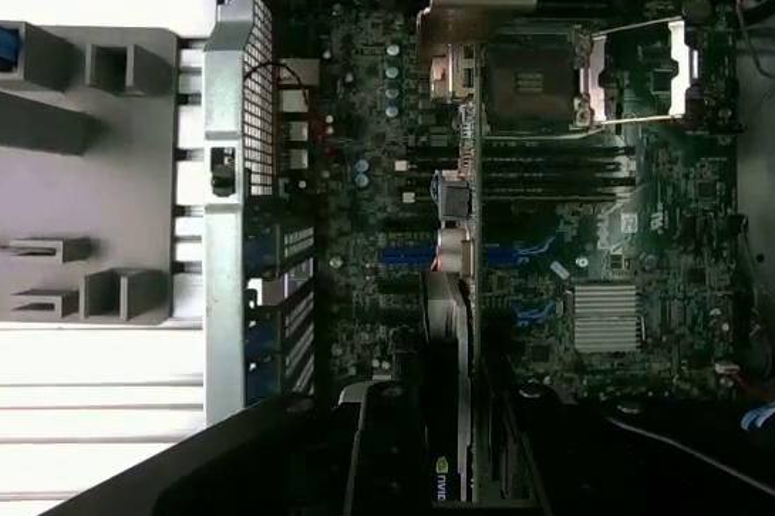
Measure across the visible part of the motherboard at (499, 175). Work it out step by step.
Physical size ≈ 28.8 cm
Endpoints: (309, 175), (734, 175)
Size in the image = 734 - 309 = 425 px
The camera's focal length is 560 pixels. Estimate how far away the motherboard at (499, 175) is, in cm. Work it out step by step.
Distance = focal length × physical size / size in the image = 560 × 28.8 / 425 = 37.9 cm
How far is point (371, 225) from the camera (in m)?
0.377
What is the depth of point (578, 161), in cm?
37.7
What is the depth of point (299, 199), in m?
0.363
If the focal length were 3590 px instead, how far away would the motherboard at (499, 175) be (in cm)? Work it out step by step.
Distance = focal length × physical size / size in the image = 3590 × 28.8 / 425 = 243.3 cm
